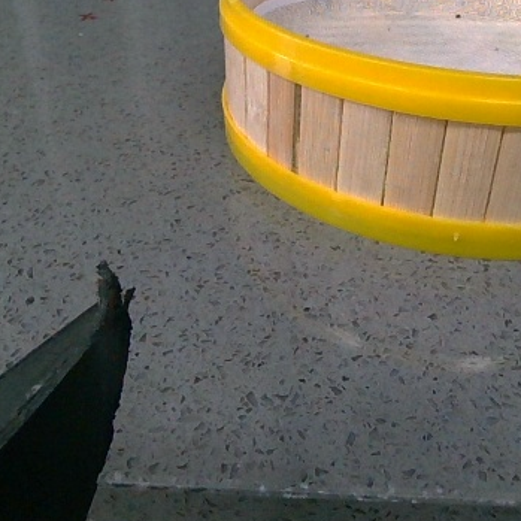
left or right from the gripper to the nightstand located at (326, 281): not in view
the yellow-rimmed wooden steamer basket located at (469, 145) sideways correction: 4 centimetres right
